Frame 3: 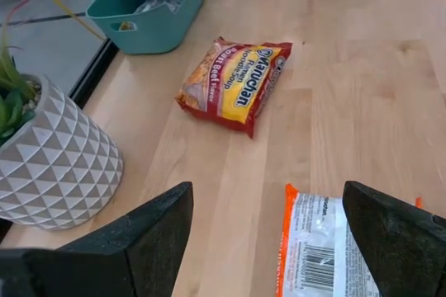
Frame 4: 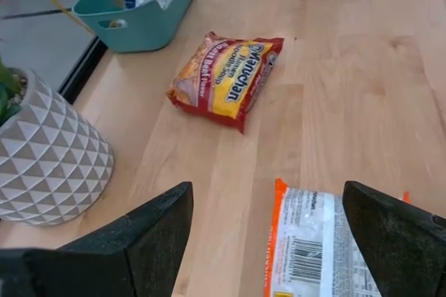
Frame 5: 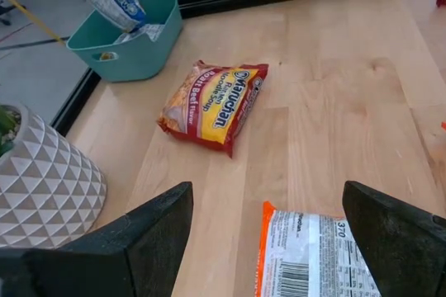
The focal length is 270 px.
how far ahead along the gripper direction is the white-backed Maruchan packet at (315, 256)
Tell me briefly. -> Around 70 mm to go.
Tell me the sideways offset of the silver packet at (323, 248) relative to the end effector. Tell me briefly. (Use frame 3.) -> Maybe 48 mm to the right.
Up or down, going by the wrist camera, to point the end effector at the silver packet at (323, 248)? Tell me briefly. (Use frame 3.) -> That's a move down.
